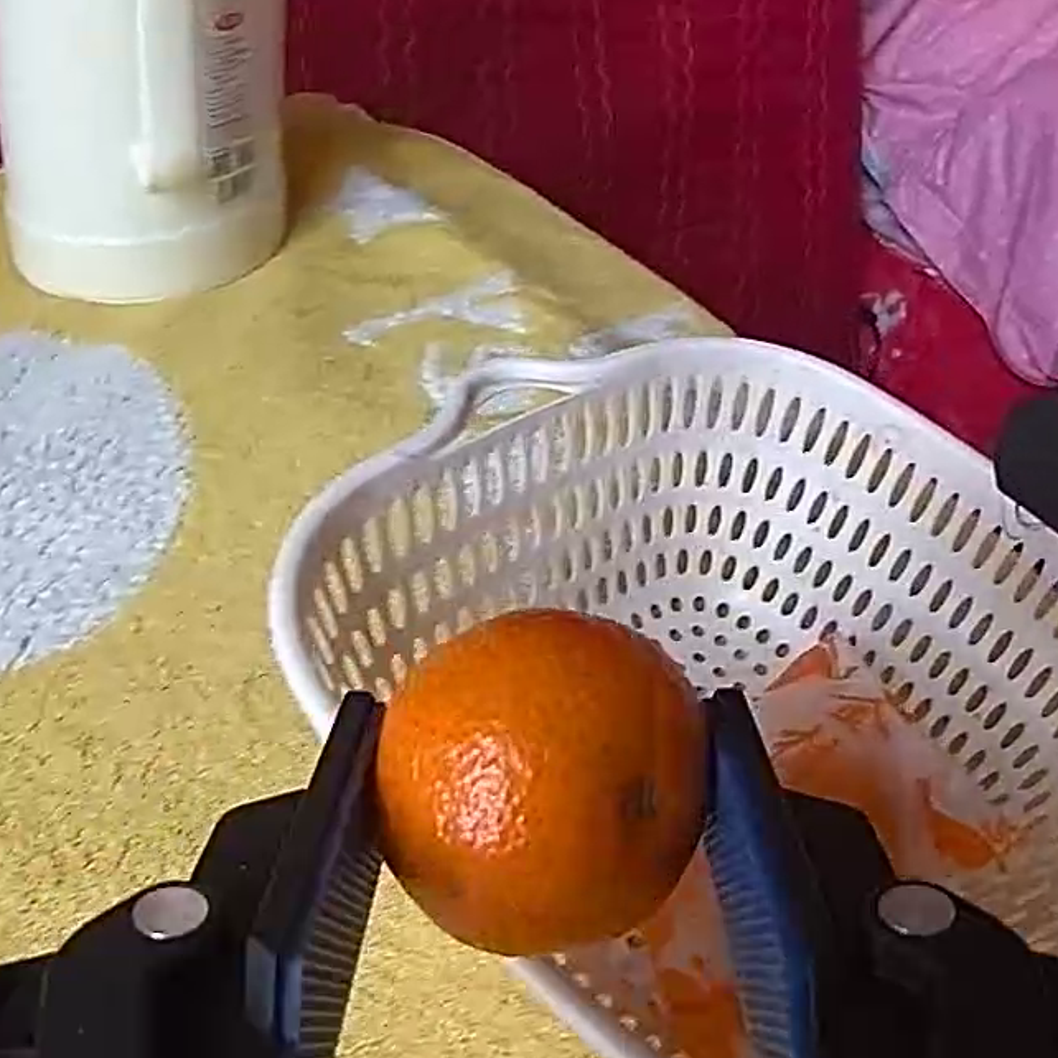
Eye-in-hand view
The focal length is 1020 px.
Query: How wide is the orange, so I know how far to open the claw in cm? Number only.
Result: 3.5
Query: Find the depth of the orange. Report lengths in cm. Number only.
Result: 9.4
